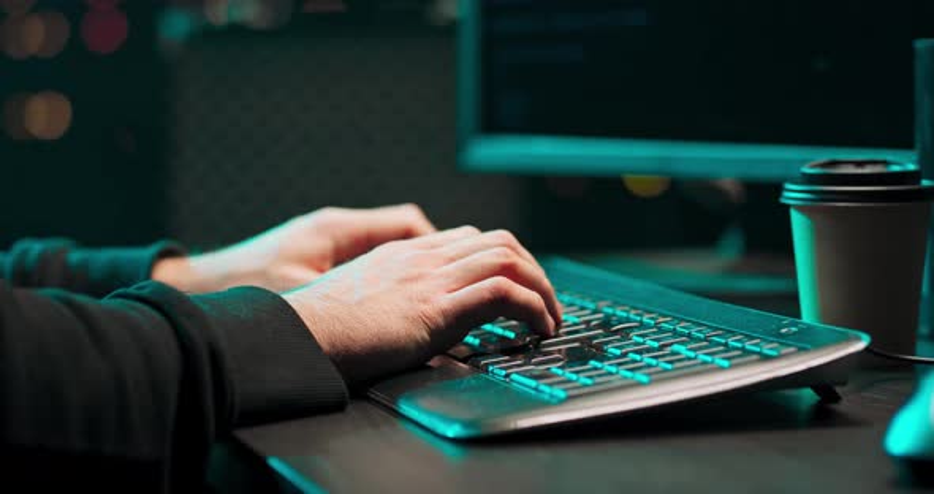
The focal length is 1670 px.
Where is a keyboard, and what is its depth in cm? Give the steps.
Pixel: (611, 358)
Edge pixels: (369, 391), (863, 334)
Size in pixels = sqrt((863 - 369)**2 + (391 - 334)**2) = 497 px
Physical size ~ 25.0 cm
Distance from the camera = focal length * physical size / size in pixels = 1670 * 25.0 / 497 = 84.0 cm
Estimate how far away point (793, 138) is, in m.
1.131
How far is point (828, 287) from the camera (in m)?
0.933
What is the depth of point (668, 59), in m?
1.214
